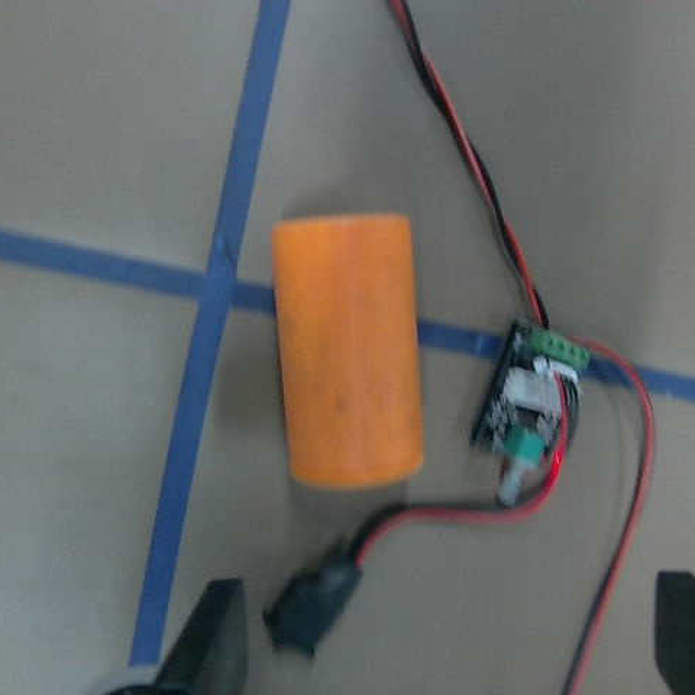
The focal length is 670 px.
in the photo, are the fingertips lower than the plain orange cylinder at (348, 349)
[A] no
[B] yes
B
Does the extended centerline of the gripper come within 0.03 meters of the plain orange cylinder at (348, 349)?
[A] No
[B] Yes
A
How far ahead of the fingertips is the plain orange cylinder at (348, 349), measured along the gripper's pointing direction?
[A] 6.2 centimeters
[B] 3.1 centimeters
A
